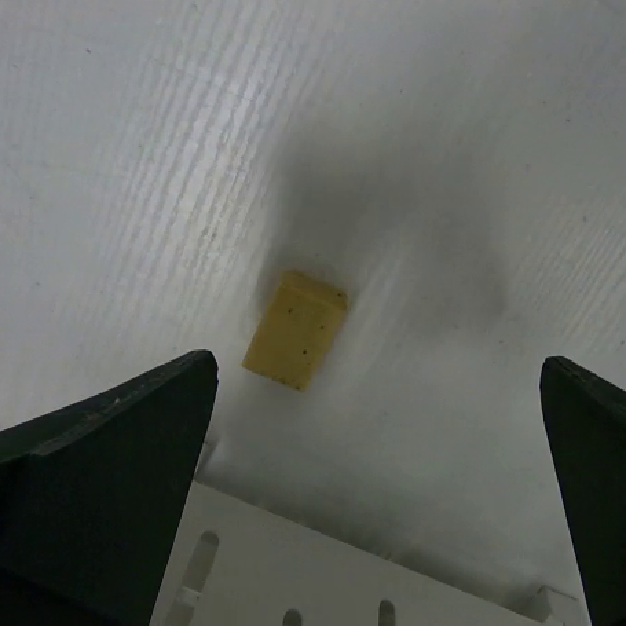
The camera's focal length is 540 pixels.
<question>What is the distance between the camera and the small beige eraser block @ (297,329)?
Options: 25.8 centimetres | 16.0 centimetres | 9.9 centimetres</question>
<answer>16.0 centimetres</answer>
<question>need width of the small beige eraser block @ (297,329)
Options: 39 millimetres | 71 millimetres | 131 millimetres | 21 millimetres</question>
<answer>21 millimetres</answer>
